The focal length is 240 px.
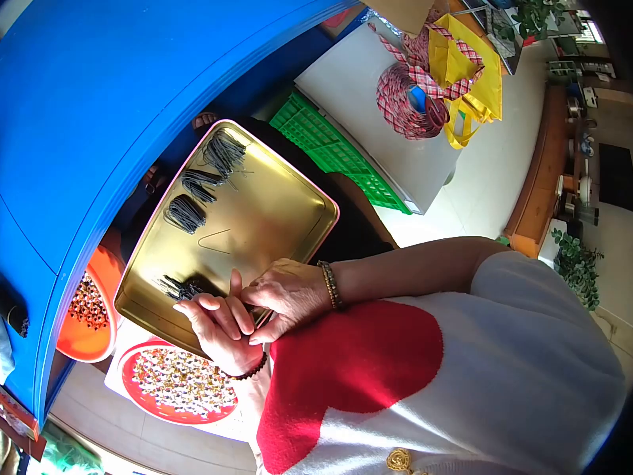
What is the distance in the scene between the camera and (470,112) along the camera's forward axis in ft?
1.877

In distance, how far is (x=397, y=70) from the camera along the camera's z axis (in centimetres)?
44.4

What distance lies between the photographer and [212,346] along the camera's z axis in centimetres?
22.2

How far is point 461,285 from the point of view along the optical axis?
227 millimetres

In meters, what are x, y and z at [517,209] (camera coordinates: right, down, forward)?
(1.714, -0.234, 1.515)

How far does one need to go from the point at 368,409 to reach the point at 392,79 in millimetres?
582

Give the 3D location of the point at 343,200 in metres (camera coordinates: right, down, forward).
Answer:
(0.054, -0.072, 0.465)

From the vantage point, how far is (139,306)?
0.290 meters

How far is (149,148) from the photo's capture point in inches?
8.36

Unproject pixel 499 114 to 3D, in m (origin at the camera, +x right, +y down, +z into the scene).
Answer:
(0.549, -0.355, 0.491)

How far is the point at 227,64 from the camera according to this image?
214 millimetres

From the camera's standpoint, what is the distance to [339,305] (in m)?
0.262

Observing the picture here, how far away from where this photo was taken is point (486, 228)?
1370 millimetres
